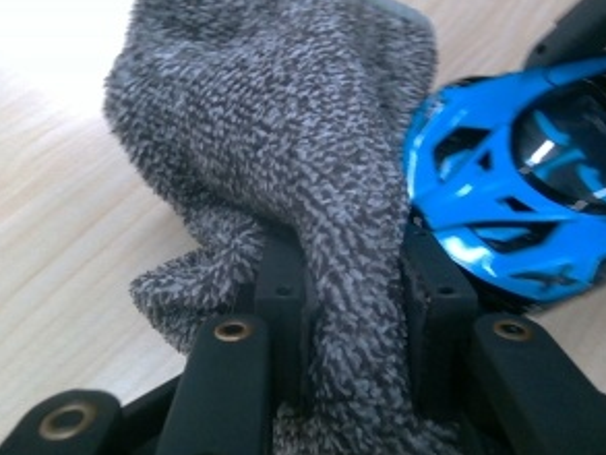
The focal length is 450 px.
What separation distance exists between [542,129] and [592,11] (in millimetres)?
42

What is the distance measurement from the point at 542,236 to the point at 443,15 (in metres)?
0.19

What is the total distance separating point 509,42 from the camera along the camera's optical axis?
244 millimetres

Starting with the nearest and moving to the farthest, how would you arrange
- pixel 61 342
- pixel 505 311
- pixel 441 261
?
pixel 441 261
pixel 505 311
pixel 61 342

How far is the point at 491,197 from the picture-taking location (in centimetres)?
11.4

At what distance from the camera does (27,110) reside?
0.690ft

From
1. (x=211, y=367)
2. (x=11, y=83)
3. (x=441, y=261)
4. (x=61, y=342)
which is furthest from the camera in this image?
(x=11, y=83)

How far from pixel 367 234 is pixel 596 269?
2.43 inches

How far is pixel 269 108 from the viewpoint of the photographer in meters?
0.09

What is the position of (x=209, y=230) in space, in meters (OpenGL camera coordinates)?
(-0.023, -0.001, -0.110)

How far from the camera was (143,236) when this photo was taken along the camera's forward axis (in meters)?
0.18

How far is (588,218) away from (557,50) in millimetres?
59

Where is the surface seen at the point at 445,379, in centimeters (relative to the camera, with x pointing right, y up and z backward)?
(2.3, -2.5, -7.3)

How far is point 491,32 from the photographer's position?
0.25 meters

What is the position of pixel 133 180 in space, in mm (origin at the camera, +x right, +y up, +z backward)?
(-73, 20, -195)

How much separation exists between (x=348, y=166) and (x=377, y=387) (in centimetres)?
4.0

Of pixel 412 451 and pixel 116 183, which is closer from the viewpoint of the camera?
pixel 412 451

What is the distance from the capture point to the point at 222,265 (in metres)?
0.10

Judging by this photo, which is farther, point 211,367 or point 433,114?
point 433,114

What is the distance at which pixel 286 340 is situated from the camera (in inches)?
2.92

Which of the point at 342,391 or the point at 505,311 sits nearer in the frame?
the point at 342,391

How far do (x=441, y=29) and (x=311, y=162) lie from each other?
202 millimetres

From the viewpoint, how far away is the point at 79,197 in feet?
0.62
